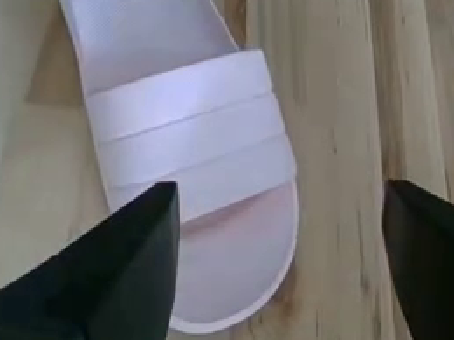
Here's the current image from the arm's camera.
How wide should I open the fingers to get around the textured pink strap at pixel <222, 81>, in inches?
Approximately 0.9in.
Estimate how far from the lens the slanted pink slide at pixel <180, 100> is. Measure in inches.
10.3in.
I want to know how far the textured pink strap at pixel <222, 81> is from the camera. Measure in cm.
About 27.1cm.
